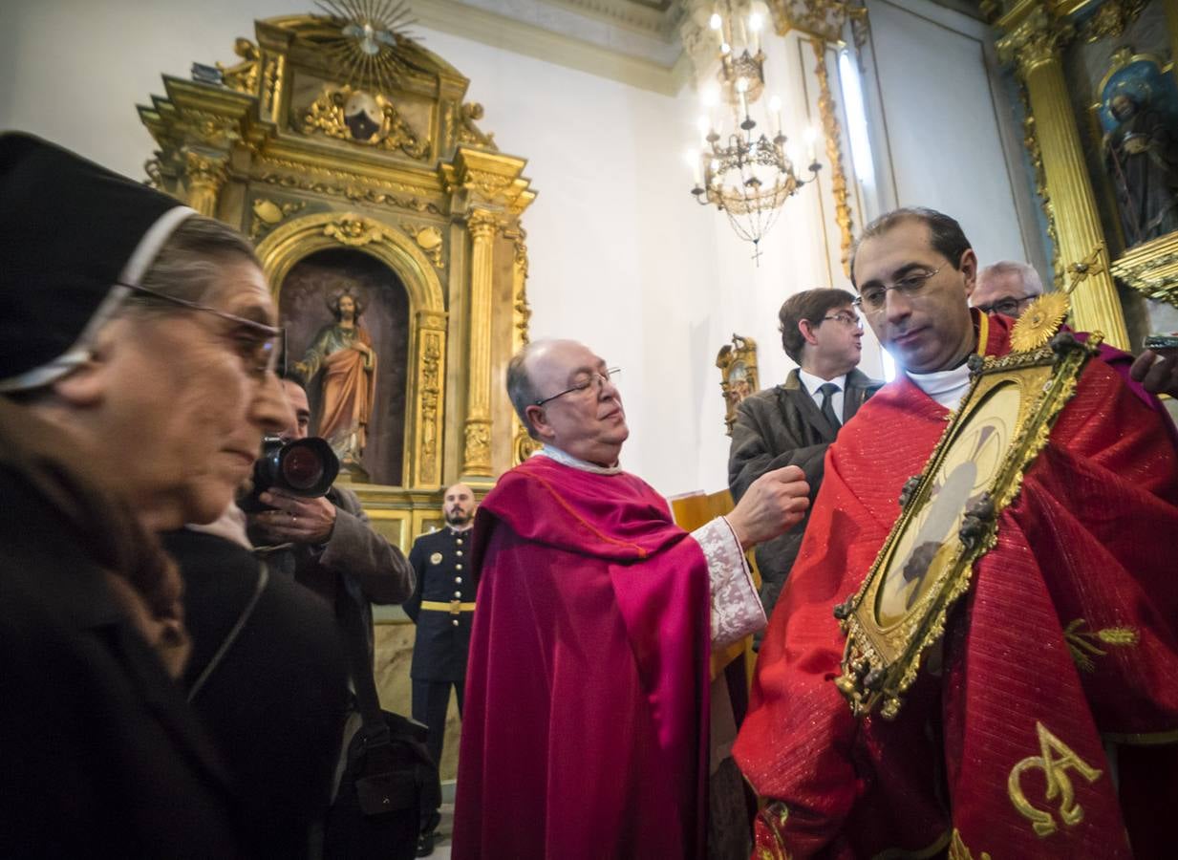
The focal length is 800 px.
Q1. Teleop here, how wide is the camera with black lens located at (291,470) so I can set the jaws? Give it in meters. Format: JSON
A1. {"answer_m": 0.14}

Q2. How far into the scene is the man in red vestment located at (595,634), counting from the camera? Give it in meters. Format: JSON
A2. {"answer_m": 1.72}

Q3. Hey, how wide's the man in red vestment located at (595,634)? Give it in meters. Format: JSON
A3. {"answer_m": 0.63}

